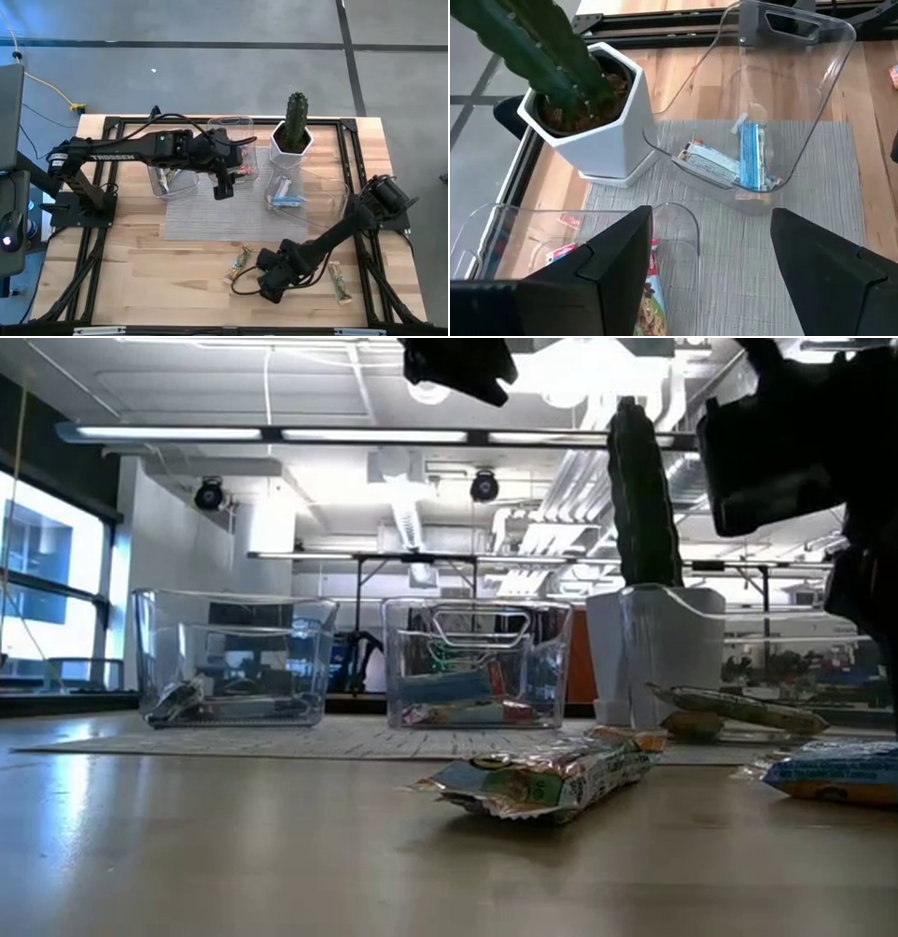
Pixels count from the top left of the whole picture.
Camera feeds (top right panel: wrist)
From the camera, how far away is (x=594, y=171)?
0.40 metres

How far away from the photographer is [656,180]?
1.414 feet

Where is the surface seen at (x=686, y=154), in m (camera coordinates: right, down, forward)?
(0.019, -0.019, 0.438)

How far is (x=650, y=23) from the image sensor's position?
0.57 metres

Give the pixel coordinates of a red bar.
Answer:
(566, 252)

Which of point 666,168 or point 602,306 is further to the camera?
point 666,168

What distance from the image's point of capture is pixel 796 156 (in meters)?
0.40

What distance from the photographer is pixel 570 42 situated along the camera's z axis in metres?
0.27

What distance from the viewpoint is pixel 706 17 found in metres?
0.55

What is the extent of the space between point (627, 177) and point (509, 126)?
272mm

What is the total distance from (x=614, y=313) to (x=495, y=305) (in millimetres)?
39

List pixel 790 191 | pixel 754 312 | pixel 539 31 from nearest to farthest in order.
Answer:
pixel 539 31, pixel 754 312, pixel 790 191

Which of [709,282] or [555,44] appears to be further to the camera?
[709,282]

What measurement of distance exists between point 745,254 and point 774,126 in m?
0.19

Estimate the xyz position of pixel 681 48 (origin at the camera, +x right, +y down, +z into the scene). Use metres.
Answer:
(0.015, -0.217, 0.547)

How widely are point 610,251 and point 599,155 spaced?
0.29 m

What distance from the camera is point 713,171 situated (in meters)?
0.40

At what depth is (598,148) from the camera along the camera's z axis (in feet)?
1.11
